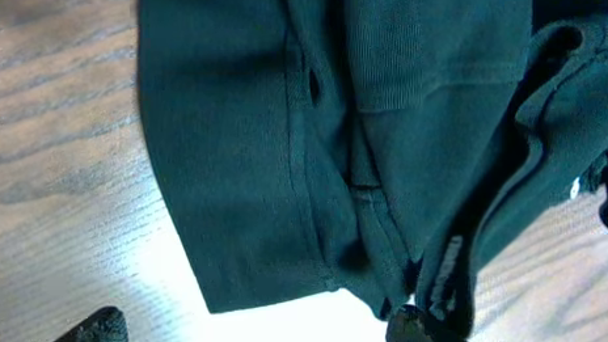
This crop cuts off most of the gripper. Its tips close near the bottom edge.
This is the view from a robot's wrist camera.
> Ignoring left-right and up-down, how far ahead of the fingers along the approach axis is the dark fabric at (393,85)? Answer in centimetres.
~8.7cm
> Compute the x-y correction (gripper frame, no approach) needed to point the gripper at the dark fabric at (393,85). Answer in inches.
right: 2.0in / up: 1.3in
